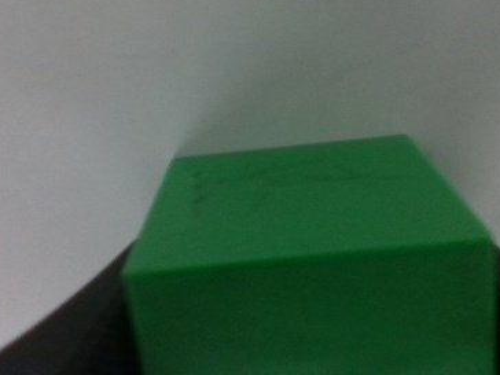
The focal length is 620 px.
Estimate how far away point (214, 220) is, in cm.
10.3
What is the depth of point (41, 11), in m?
0.12
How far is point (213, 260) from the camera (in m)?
0.09
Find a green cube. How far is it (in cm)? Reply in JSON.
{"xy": [309, 265], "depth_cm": 9.0}
